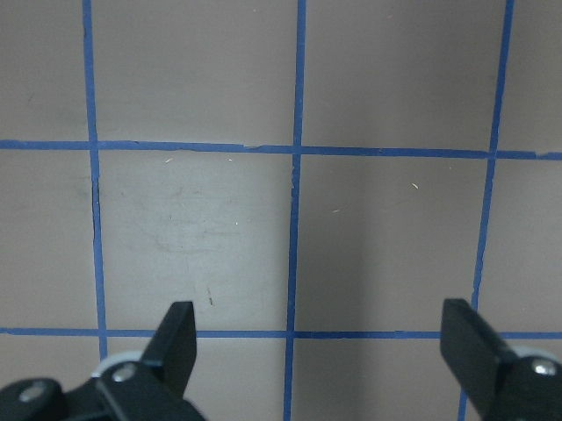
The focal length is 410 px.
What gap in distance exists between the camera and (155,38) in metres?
0.460

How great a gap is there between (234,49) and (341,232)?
0.249 m

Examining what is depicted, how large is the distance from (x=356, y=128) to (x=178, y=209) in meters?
0.233

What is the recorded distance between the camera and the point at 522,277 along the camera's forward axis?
528mm

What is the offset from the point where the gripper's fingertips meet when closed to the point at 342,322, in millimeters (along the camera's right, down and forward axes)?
(59, 107, 370)

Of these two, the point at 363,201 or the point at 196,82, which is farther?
the point at 363,201

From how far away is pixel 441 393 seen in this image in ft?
1.815

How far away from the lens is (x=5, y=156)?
1.561 ft

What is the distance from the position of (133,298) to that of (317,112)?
12.66 inches

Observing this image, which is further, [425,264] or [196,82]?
[425,264]

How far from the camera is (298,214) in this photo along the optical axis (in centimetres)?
50.2

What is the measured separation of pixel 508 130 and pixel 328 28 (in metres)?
0.248

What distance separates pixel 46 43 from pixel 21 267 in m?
0.267

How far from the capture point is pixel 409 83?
18.90 inches

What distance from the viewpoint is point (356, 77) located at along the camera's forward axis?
1.564 feet

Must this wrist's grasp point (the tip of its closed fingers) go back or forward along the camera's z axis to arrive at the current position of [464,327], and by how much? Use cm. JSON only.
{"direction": "back", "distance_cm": 3.4}

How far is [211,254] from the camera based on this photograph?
506mm

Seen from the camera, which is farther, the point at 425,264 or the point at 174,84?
the point at 425,264

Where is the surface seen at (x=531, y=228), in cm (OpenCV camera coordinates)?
(30.7, 2.5, 51.8)

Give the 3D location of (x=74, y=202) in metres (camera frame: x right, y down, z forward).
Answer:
(-0.255, -0.008, 0.488)

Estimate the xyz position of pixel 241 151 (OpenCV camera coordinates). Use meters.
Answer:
(-0.055, -0.068, 0.486)

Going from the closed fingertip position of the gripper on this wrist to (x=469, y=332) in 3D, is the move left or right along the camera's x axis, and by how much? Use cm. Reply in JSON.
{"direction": "right", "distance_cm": 4.3}

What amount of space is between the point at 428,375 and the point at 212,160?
400mm

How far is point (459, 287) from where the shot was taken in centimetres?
52.7

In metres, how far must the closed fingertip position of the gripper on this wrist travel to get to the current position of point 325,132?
0.353
